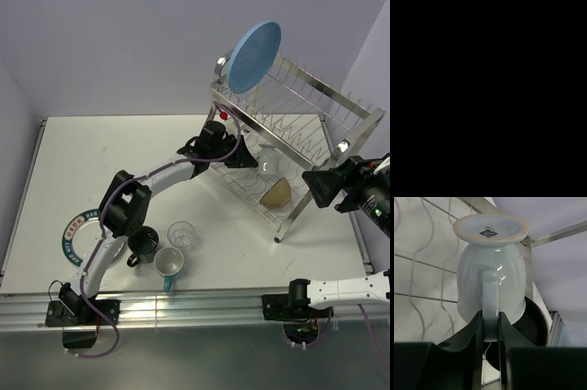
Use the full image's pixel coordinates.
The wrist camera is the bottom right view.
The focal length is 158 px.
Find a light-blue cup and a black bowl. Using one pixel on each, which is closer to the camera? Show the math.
Light-blue cup: at (491, 273), depth ≈ 13.1 cm
Black bowl: at (533, 322), depth ≈ 21.5 cm
Compare the depths: 13.1 < 21.5
Closer to the camera: light-blue cup
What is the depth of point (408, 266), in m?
0.175
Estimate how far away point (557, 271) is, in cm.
49.5
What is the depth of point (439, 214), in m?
0.212
